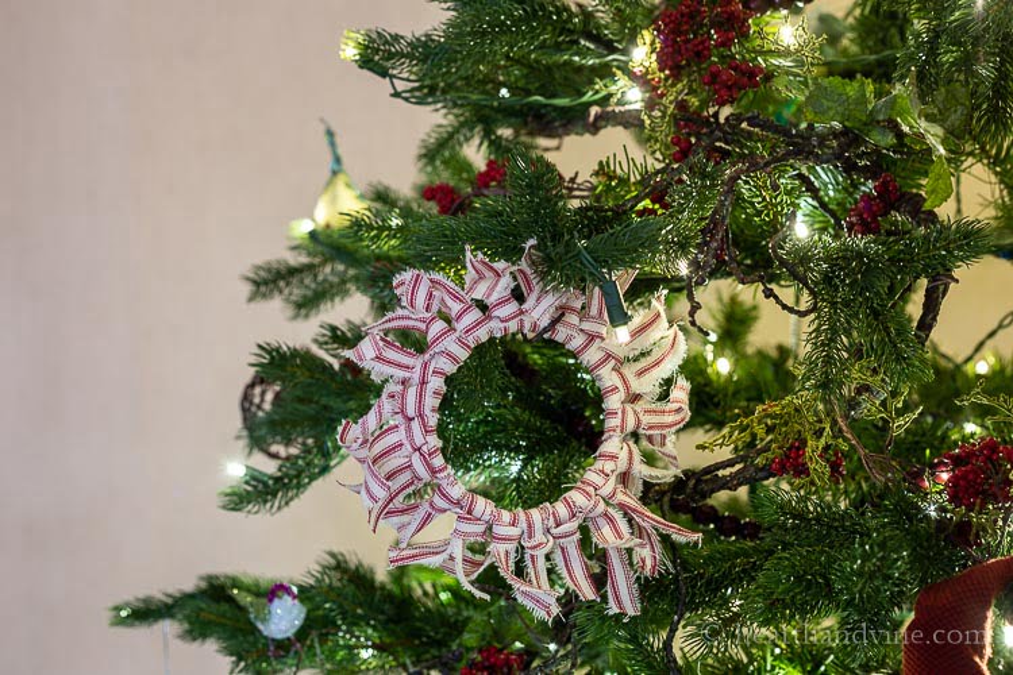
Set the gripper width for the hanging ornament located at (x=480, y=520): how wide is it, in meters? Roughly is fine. Roughly 0.16 meters.
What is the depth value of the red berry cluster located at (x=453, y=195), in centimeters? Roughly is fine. That's 77 centimeters.
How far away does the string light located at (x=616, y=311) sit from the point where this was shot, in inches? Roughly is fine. Looks like 24 inches.
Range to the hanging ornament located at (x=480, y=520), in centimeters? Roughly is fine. The hanging ornament located at (x=480, y=520) sits about 62 centimeters away.
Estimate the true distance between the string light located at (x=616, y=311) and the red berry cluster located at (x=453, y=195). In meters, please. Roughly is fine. ~0.19 meters
